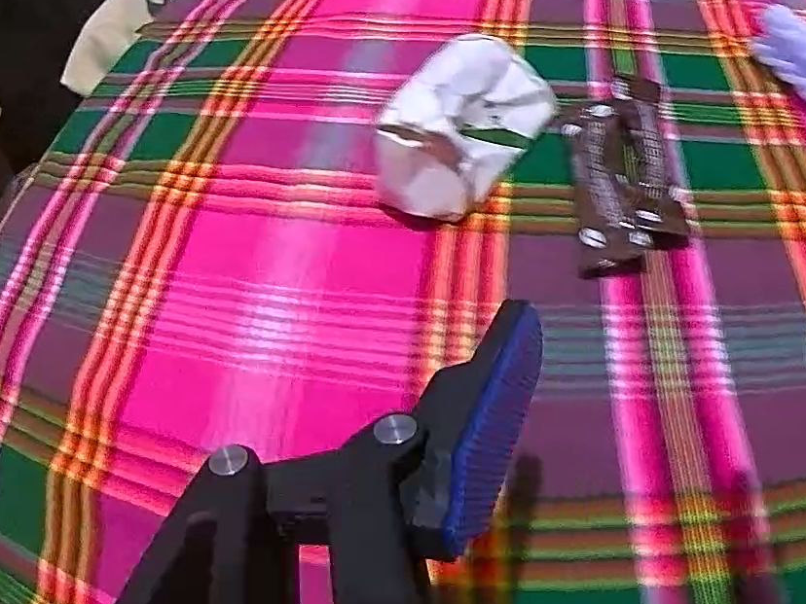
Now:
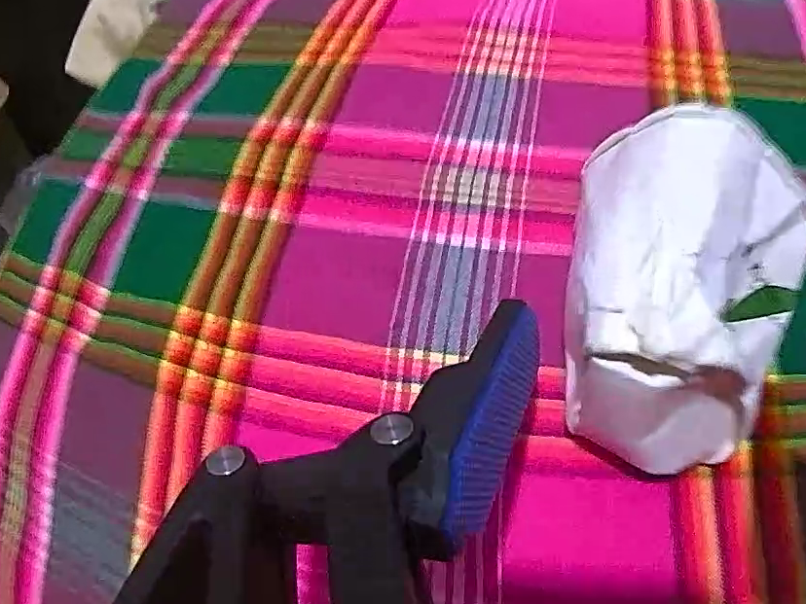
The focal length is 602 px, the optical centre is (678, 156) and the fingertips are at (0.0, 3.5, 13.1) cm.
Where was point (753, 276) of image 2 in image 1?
[492, 120]
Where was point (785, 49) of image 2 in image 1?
[572, 18]
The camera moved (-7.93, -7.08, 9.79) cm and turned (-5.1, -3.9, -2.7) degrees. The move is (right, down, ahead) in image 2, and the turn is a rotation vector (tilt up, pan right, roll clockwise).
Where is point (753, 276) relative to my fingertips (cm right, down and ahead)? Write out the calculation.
Match in image 1: (492, 120)
Lens distortion: small
Corrected for the turn = (492, 120) rotated by (5.1, 3.9, 2.7) degrees = (538, 59)
Shift in y = 59 - 276 = -217 px
Pixels from centre = 59 - 156 = -97 px
Depth = (focal length * move down - pixels from centre * move ahead) / shift = (602 * (-7.08) - (-97) * 9.79) / (-217) = (-4262.16 - (-949.63)) / (-217) = -3312.53 / (-217) = 15.3 cm
Right of the camera = (x - centre x) * depth / focal length = (753 - 678) * 15.3 / 602 = 1.9 cm
Down from the camera = (y - centre y) * depth / focal length = (276 - 156) * 15.3 / 602 = 3.0 cm
Offset = (right, down, depth) - fingertips = (1.9, 3.0, 15.3) - (0.0, 3.5, 13.1) = (1.9, -0.5, 2.2) cm
Between the fingers? no
